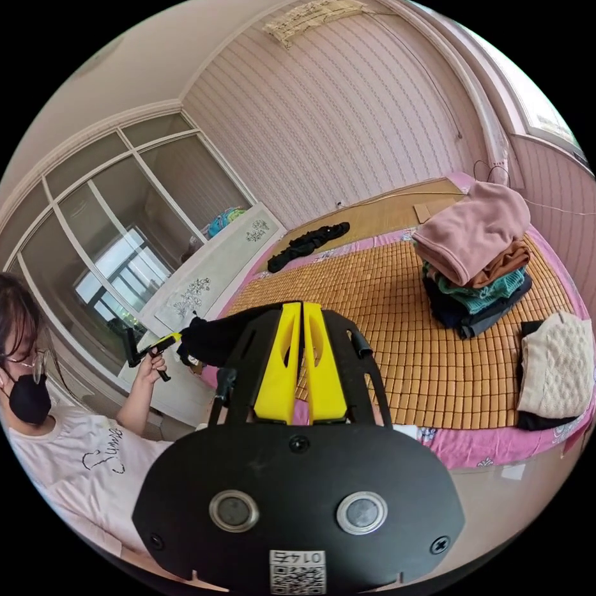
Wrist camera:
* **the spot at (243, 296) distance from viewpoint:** 157 cm
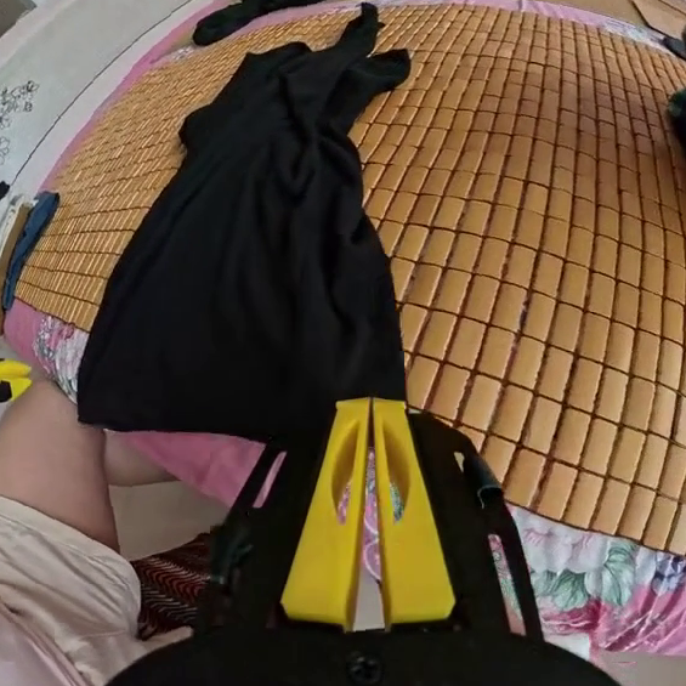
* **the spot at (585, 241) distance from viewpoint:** 26 cm
